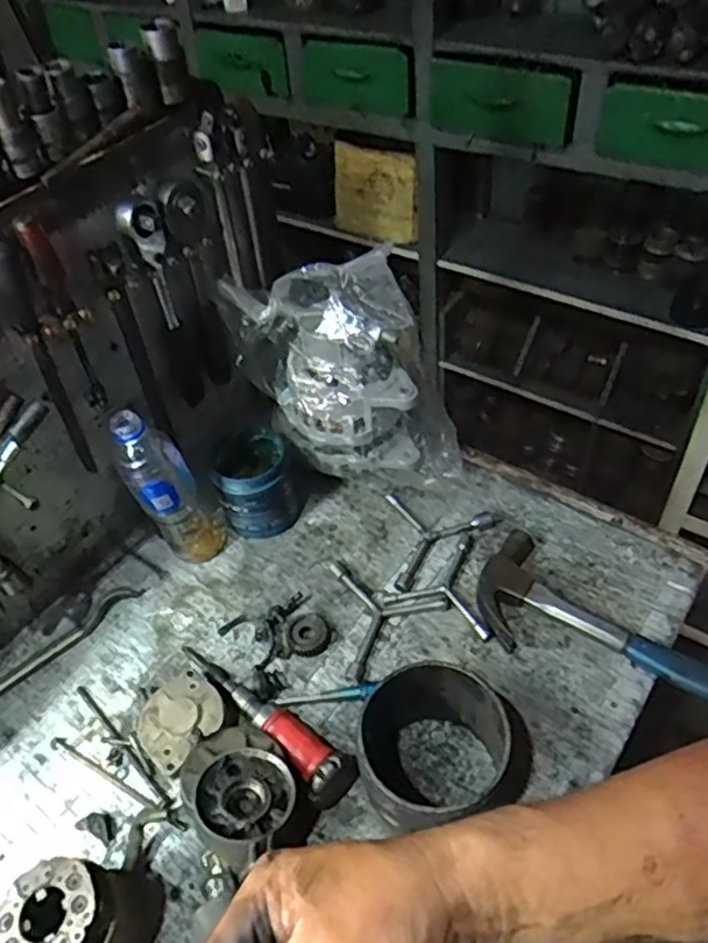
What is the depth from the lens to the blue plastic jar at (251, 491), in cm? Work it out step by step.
Edges: (257, 429), (257, 539)
Physical size across the line of sight ≈ 12.9 cm
Size in pixels = 539 − 429 = 110 px
Focal length ≈ 690 px
Depth = focal length × physical size ÷ size in pixels = 690 × 12.9 ÷ 110 = 80.9 cm
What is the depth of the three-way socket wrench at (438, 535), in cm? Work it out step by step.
Edges: (395, 590), (499, 517)
Physical size across the line of sight ≈ 14.3 cm
Size in pixels = √((499 − 395)² + (590 − 517)²) = 127 px
Depth = focal length × physical size ÷ size in pixels = 690 × 14.3 ÷ 127 = 77.7 cm
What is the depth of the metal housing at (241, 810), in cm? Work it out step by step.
Edges: (222, 730), (287, 846)
Physical size across the line of sight ≈ 11.4 cm
Size in pixels = √((287 − 222)² + (846 − 730)²) = 133 px
Depth = focal length × physical size ÷ size in pixels = 690 × 11.4 ÷ 133 = 59.1 cm
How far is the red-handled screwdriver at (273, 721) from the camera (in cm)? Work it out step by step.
Edges: (186, 646), (328, 809)
Physical size across the line of sight ≈ 20.8 cm
Size in pixels = √((328 − 186)² + (809 − 646)²) = 216 px
Depth = focal length × physical size ÷ size in pixels = 690 × 20.8 ÷ 216 = 66.4 cm
